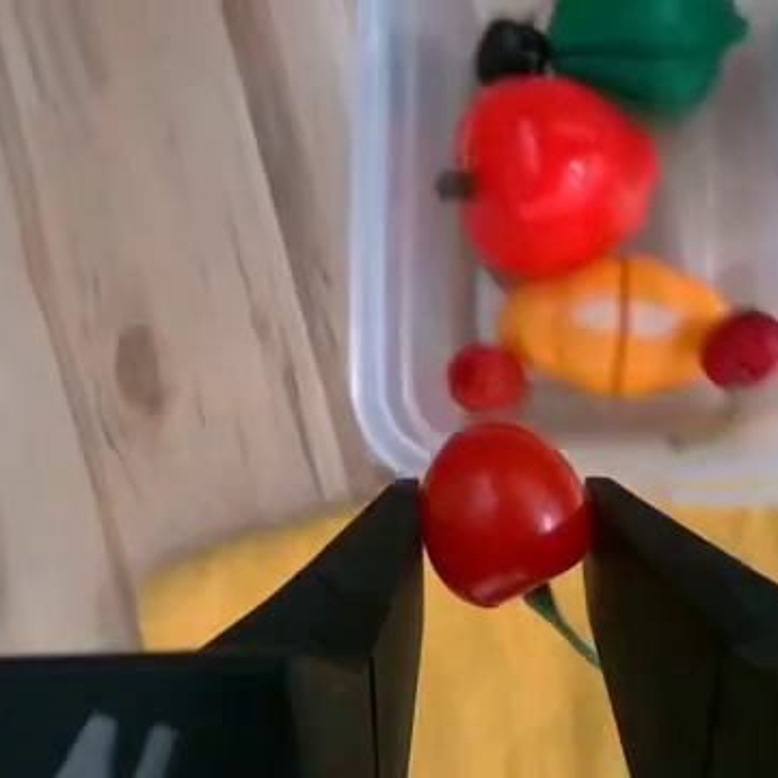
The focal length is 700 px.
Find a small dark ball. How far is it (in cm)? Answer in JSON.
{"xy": [513, 44], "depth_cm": 22.1}
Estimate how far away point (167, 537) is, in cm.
25.4
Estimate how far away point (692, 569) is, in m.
0.07
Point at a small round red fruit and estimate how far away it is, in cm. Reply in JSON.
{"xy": [748, 338], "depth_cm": 19.3}
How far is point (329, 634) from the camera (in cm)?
6.1
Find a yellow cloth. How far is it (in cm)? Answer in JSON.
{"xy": [513, 714], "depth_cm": 22.9}
